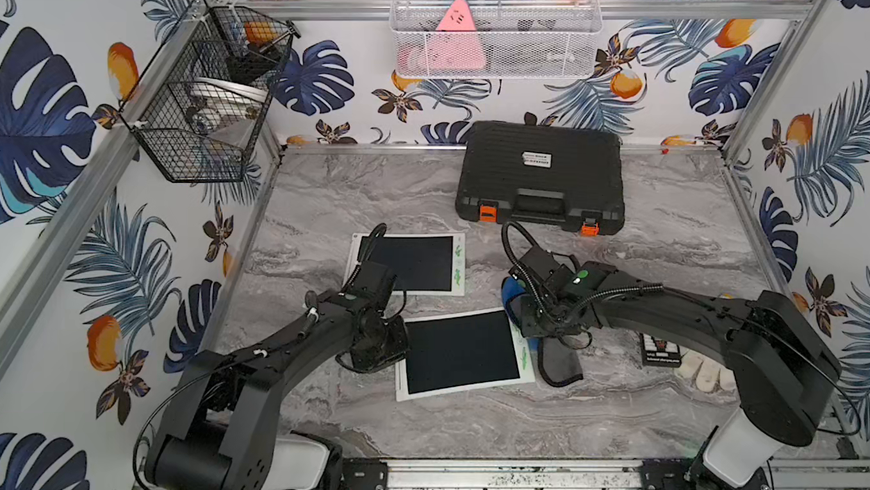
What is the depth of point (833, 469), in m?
0.79
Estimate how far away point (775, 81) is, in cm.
106.2
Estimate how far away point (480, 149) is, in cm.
114.8
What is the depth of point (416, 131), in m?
1.26
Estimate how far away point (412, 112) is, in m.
1.20
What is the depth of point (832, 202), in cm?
91.0
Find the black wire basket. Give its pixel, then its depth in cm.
(200, 113), 84.8 cm
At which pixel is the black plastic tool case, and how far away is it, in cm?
(526, 173), 110.9 cm
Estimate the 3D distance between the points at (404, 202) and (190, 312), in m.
0.48
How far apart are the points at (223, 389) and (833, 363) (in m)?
0.62
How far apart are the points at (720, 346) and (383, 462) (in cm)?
57.8
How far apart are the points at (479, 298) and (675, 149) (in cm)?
69.1
